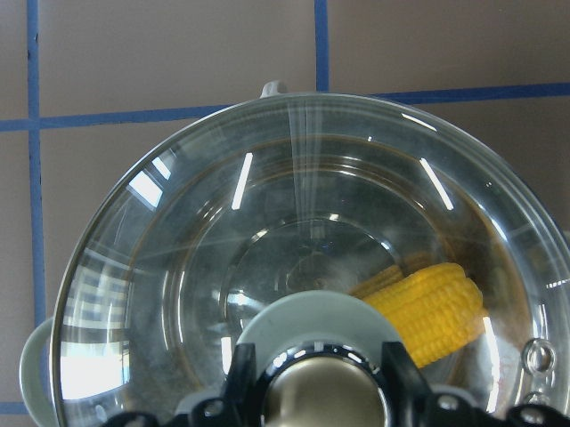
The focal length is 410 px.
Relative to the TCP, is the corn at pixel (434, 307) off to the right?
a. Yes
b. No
a
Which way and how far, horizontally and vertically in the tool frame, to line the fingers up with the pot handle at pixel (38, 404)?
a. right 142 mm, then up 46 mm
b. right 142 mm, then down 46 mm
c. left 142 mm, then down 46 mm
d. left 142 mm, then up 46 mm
c
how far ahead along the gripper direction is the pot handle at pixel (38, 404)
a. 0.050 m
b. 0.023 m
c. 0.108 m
a
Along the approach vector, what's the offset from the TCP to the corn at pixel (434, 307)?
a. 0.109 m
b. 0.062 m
b
